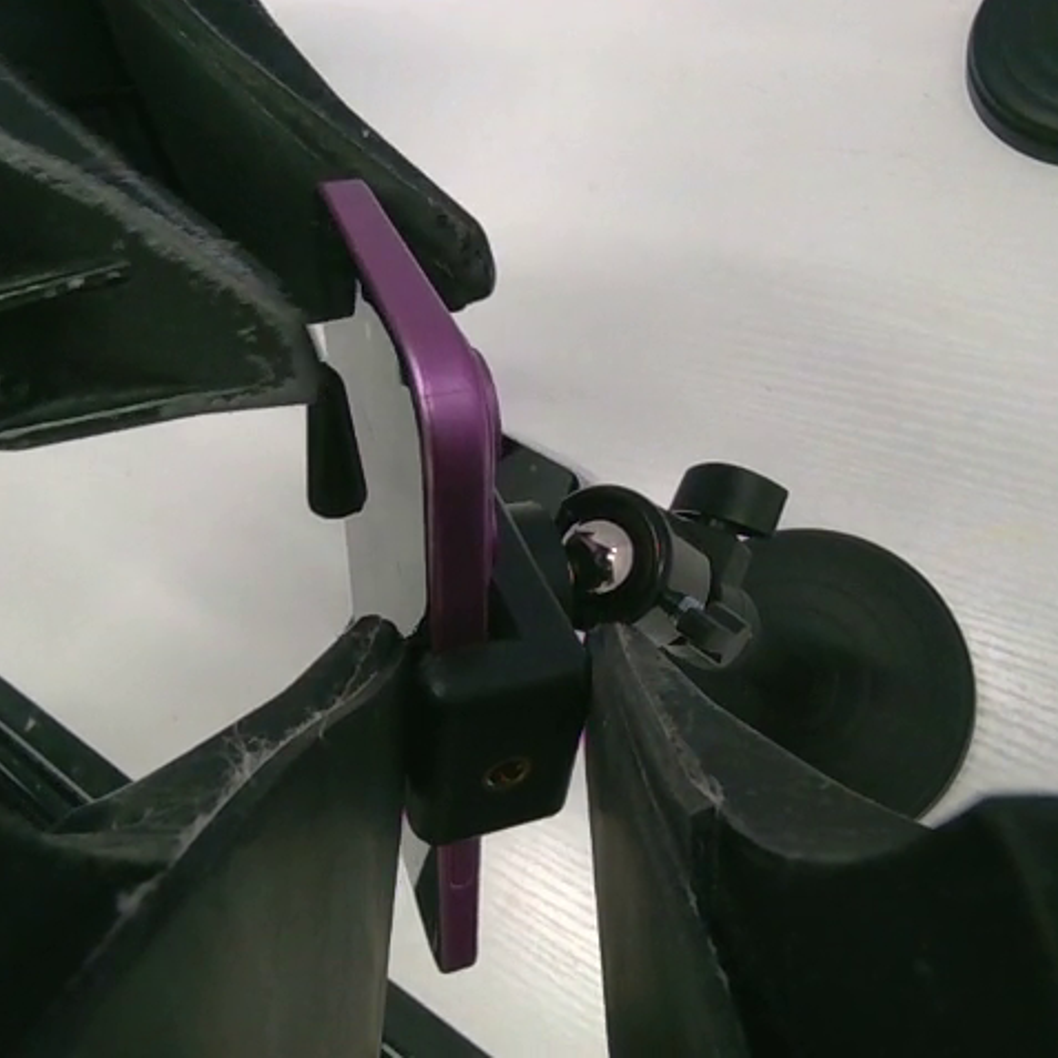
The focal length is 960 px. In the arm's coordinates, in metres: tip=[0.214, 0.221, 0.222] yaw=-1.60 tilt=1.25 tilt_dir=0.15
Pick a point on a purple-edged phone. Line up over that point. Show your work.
Purple-edged phone: pixel (402, 358)
Going straight down, the gripper lands at: (499, 638)
Gap right in the picture ≈ 0.010 m, after correcting for the viewing angle (in raw pixels, the point is left of the landing spot)
Gap up in the picture ≈ 0.025 m
Picture right, in the arm's axes = (cos(yaw), sin(yaw)) = (cos(-1.60), sin(-1.60)) = (-0.029, -1.000)
Picture up, in the arm's axes = (-sin(yaw), cos(yaw)) = (1.000, -0.029)
Move = gap right × picture right + gap up × picture up = 0.010 × (-0.029, -1.000) + 0.025 × (1.000, -0.029) = (0.025, -0.011) m
Goal = tip + move = (0.214, 0.221) + (0.025, -0.011) = (0.239, 0.210) m
Length of the move = √(0.025² + (-0.011)²) = 0.027 m
Already lined up (within 0.02 m)? 0.027 ≥ 0.02, so no
